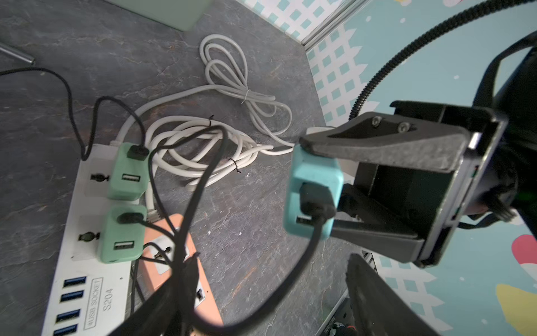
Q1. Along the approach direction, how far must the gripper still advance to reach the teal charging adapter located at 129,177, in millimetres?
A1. The teal charging adapter located at 129,177 is 72mm ahead.

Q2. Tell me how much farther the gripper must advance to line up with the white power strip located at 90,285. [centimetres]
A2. It's 3.3cm.

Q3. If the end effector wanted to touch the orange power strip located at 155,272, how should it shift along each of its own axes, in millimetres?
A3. Move the gripper 115mm to the left, 87mm down and 58mm forward.

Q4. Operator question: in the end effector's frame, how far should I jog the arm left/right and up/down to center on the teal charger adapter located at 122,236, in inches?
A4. Move 4.5in to the left and 0.9in down.

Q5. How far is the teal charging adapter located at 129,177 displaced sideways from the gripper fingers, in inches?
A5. It comes to 4.7in to the left.

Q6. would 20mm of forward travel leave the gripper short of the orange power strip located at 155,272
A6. Yes

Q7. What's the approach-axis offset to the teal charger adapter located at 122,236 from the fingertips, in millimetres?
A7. 41mm along the approach axis.

